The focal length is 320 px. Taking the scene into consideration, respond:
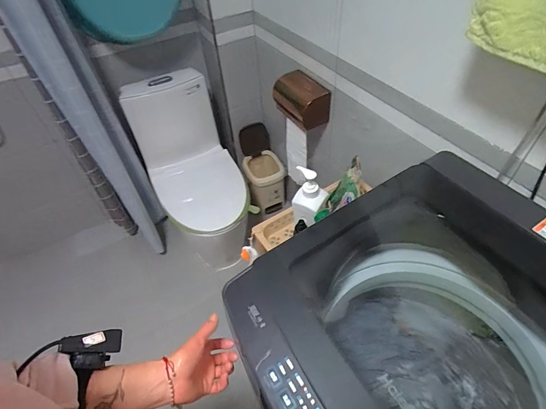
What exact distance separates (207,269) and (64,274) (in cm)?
82.1

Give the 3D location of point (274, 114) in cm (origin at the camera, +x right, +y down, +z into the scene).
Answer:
(0.5, -45.1, 161.9)

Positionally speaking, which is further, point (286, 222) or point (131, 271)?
point (131, 271)

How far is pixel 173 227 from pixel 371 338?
3.773 feet

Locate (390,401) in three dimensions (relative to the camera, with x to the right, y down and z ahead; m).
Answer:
(0.257, 0.433, 0.714)

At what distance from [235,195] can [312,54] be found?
0.82 m

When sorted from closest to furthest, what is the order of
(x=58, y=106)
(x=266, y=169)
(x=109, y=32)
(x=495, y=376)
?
(x=495, y=376) → (x=58, y=106) → (x=109, y=32) → (x=266, y=169)

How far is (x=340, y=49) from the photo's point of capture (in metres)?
1.04

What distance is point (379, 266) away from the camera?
28.03 inches

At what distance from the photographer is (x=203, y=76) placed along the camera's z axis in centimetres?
140.9

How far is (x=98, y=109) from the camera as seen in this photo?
1262mm

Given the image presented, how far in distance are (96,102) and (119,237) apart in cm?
81.2

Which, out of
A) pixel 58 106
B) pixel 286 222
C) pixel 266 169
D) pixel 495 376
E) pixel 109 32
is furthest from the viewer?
pixel 266 169

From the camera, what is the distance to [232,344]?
547 millimetres

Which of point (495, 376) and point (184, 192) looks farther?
point (184, 192)

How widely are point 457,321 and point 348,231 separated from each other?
0.45 meters

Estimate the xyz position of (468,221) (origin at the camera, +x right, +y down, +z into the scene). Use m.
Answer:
(0.346, 0.029, 0.576)

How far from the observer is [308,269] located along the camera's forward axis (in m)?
0.58

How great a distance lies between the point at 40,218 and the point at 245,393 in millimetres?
1325

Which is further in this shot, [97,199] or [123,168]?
[97,199]

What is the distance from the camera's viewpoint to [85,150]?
1344 mm

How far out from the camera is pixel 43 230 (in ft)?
5.55

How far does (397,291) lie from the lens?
87.6 cm
